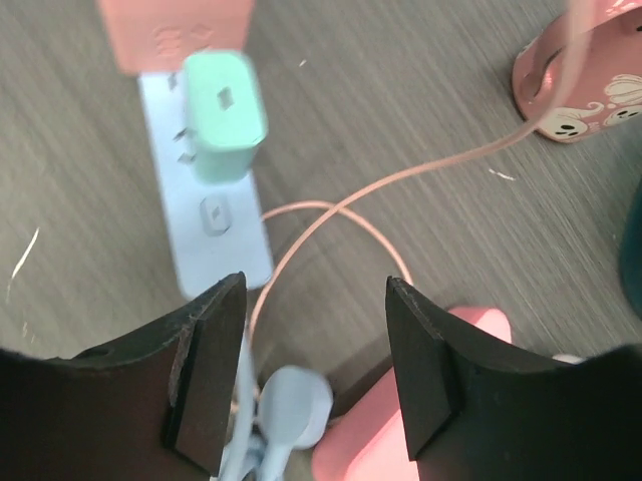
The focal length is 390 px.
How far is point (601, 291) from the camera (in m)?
0.29
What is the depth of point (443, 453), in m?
0.08
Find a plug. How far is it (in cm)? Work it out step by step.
Pixel: (295, 403)
Edge pixels: (256, 418), (322, 434)
Apparent size = sqrt((322 - 256)^2 + (434 - 418)^2) = 68 px
True size ≈ 3.3 cm
Distance = focal length * true size / apparent size = 390 * 3.3 / 68 = 18.9 cm
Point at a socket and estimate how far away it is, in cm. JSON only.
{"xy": [217, 234], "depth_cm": 18.5}
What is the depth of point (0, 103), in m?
0.20
